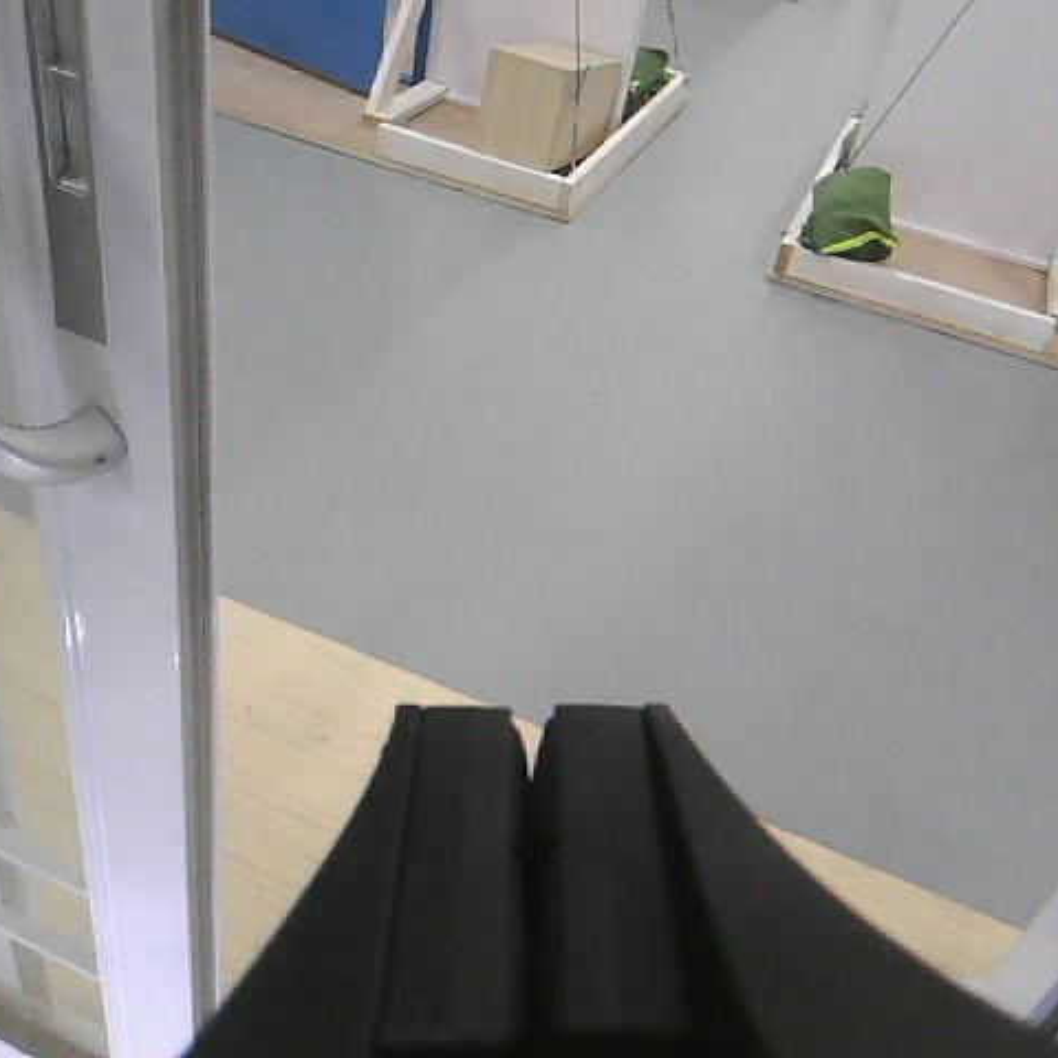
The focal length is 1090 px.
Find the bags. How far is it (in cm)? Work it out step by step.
Position in the image: (847, 214)
Endpoints: (810, 216), (891, 216)
Size in the image = 891 - 810 = 81 px
Real size: about 19.3 cm
Depth = focal length * real size / size in the image = 1090 * 19.3 / 81 = 259.7 cm
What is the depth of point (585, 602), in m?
1.593
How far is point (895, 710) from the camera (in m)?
1.524
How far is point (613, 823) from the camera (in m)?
0.094
